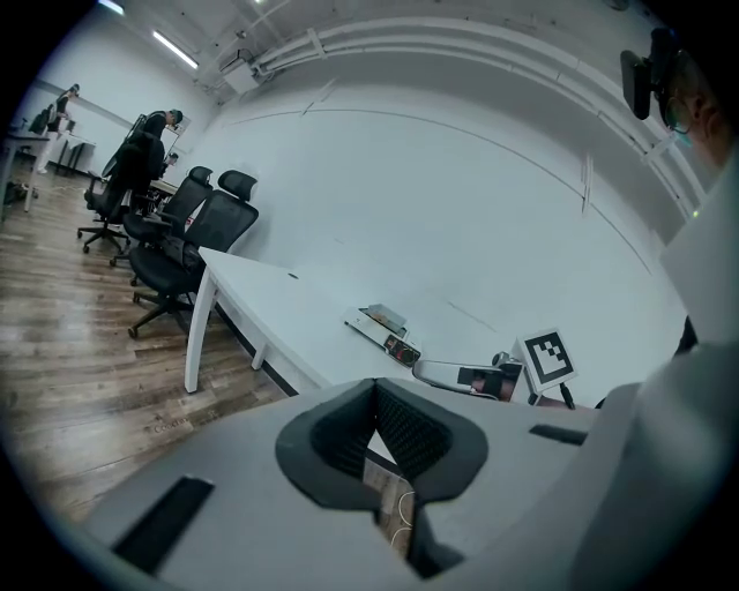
Is the point at <367, 211> less than 60 centimetres out from the lens?
[1] No
[2] Yes
1
Depth of the point at <501, 346> from the viewer?
[1] 75 centimetres
[2] 132 centimetres
[3] 411 centimetres
[4] 233 centimetres
1
Looking at this photo, would you say the point at <268, 359> is nearer to the camera than the point at <398, 251>?
[1] No
[2] Yes
1
Estimate the distance between the camera and the point at <337, 284>.
[1] 49 centimetres
[2] 103 centimetres
[3] 11 centimetres
[4] 23 centimetres
2
